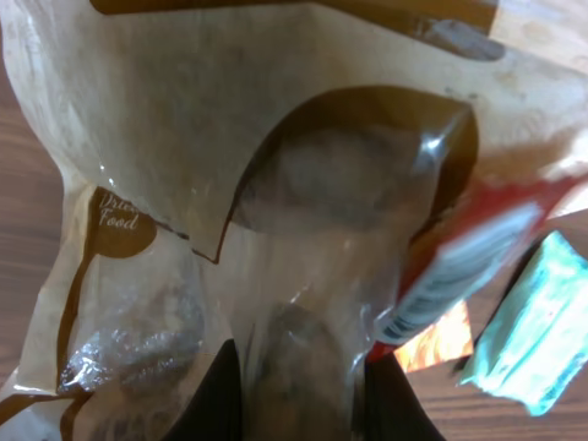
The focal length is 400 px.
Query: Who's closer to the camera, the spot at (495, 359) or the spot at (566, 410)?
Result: the spot at (495, 359)
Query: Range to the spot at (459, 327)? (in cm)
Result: 28 cm
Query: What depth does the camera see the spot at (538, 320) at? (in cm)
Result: 27 cm
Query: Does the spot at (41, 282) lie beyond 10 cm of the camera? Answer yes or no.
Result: yes
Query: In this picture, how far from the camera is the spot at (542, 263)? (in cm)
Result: 27 cm
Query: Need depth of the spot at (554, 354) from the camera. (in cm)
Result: 28 cm
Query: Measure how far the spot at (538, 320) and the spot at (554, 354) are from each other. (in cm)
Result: 3 cm
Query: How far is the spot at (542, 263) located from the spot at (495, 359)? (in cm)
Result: 8 cm
